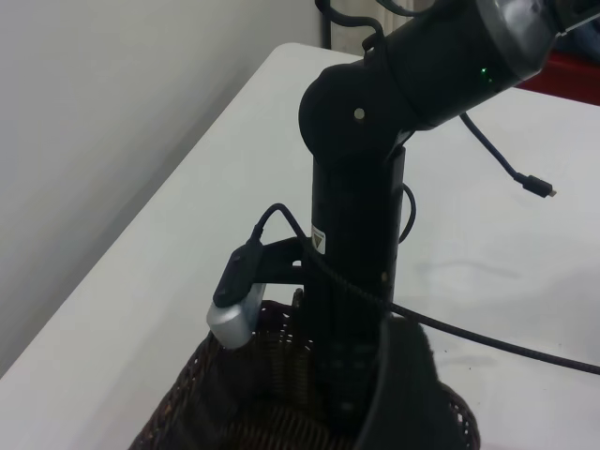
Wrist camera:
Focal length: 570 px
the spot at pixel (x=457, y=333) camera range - 58 cm.
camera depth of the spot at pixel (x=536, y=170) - 73 cm.
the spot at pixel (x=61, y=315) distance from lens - 67 cm.
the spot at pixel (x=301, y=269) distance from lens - 43 cm.
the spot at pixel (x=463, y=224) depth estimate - 69 cm.
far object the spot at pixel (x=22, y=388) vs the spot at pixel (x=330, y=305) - The spot at pixel (x=22, y=388).
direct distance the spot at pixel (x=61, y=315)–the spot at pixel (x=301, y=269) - 37 cm.
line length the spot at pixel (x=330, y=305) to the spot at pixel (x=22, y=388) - 38 cm.
